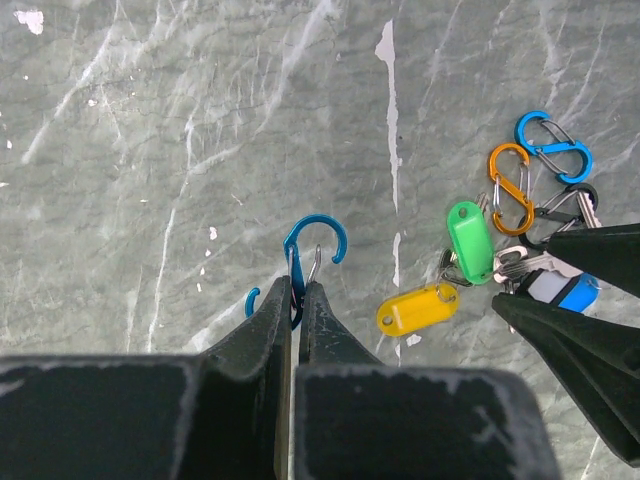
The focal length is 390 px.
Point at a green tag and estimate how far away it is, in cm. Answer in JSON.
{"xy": [470, 235], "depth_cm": 21.8}
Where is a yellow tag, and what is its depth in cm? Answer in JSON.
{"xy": [407, 312], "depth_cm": 22.2}
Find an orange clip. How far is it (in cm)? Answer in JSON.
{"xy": [498, 179], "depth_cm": 21.5}
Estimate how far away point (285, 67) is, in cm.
20.5
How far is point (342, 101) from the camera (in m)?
0.21
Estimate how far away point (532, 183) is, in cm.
22.4
